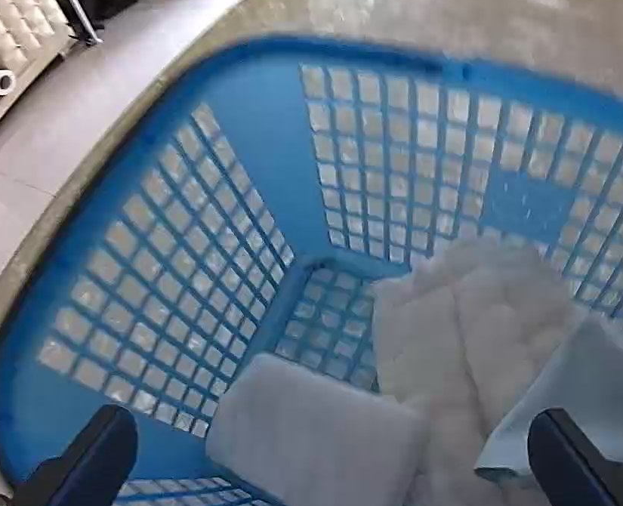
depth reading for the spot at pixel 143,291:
16.3 cm
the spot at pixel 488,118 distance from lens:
15.5 cm
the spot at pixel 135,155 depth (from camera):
15.0 cm
